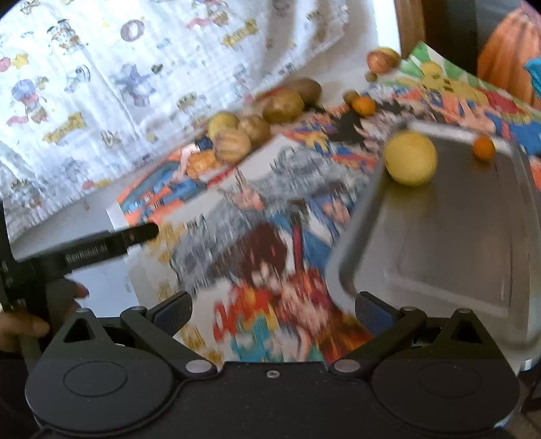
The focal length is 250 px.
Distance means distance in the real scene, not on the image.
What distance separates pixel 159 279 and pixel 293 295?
5.13 inches

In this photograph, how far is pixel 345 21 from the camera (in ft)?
1.290

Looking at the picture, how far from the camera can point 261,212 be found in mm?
264

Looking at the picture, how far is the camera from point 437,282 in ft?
0.556

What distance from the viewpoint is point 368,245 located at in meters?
0.212

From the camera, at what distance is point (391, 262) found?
0.636 feet

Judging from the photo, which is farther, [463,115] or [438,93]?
[438,93]

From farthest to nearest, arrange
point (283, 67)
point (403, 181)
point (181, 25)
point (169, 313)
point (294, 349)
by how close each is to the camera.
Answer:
point (283, 67)
point (181, 25)
point (403, 181)
point (294, 349)
point (169, 313)

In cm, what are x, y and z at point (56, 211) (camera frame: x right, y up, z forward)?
(-36.0, 3.6, 30.2)

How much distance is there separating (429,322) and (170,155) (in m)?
0.435

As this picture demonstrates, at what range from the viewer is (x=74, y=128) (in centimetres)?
25.6

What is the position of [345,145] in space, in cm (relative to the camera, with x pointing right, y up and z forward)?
(9.4, 11.6, 31.2)

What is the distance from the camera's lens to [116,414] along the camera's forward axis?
0.108 ft

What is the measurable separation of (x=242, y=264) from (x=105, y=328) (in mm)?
152

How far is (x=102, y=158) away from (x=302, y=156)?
0.979 ft

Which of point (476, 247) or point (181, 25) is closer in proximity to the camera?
point (476, 247)

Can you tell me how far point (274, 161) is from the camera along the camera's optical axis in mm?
313

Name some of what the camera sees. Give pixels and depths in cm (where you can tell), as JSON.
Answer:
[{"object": "grey metal tray", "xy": [456, 257], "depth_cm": 17.6}, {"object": "small orange fruit", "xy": [484, 147]}, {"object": "yellow lemon", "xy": [411, 158], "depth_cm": 21.5}]
